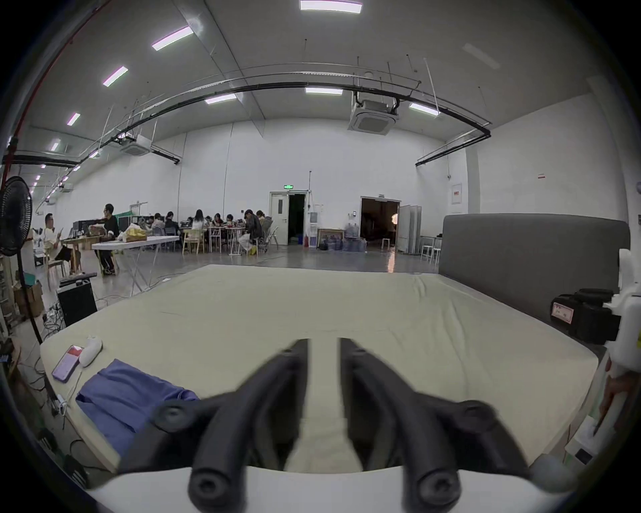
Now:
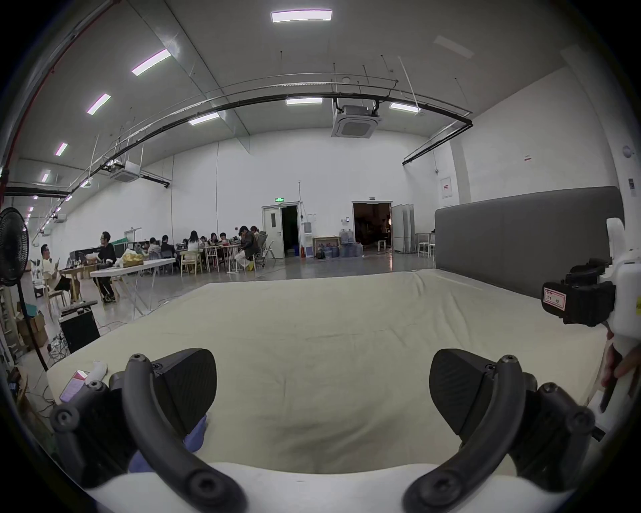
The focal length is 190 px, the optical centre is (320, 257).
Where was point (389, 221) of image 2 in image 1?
[395, 221]
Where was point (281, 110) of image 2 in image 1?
[299, 97]
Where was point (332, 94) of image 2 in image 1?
[353, 87]
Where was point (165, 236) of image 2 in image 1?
[170, 213]
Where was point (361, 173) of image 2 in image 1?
[373, 169]
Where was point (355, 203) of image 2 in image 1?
[363, 199]
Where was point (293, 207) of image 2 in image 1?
[302, 196]
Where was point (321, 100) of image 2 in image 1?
[340, 92]
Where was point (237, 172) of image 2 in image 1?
[248, 155]
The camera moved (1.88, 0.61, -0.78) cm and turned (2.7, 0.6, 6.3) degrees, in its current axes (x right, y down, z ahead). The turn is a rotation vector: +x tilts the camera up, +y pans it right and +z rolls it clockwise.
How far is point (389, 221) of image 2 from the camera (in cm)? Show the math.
Match in image 1: (395, 221)
Lens distortion: small
Corrected for the turn = (395, 221) rotated by (-2.7, -0.6, -6.3) degrees = (388, 223)
Disparity in y = 223 - 221 = 2 px, too small to triangulate
Depth ~ 756.2 cm
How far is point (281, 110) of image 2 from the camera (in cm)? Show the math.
Match in image 1: (299, 97)
Lens distortion: too large to triangulate
Depth ~ 519.0 cm
